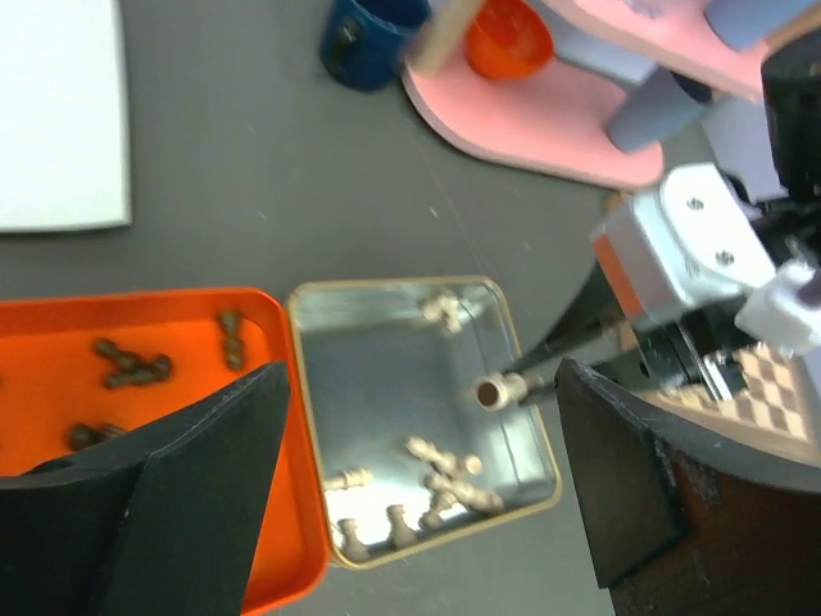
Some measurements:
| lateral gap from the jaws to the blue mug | left by 5.1 centimetres |
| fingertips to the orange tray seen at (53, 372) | 26.8 centimetres |
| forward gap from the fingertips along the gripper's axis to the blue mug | 39.3 centimetres |
